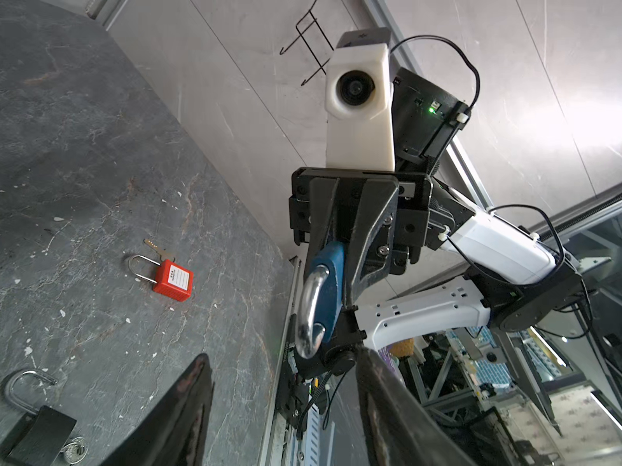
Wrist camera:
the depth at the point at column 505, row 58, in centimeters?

About 56.4 centimeters

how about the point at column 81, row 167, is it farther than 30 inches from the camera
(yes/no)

No

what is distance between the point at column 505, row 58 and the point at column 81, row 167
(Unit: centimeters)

About 79.0 centimeters

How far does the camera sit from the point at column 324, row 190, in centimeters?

About 17.3 centimeters

